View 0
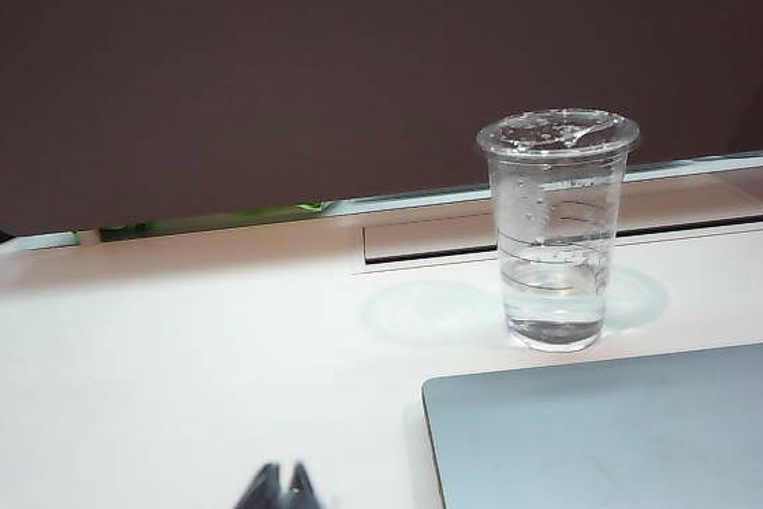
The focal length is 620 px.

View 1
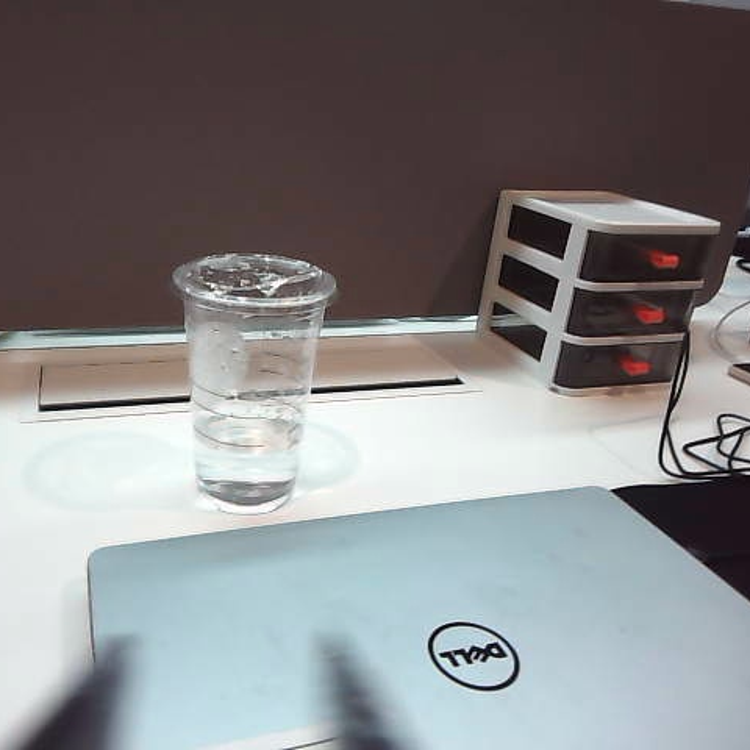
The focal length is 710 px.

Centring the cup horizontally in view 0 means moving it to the left.
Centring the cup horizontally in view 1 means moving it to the right.
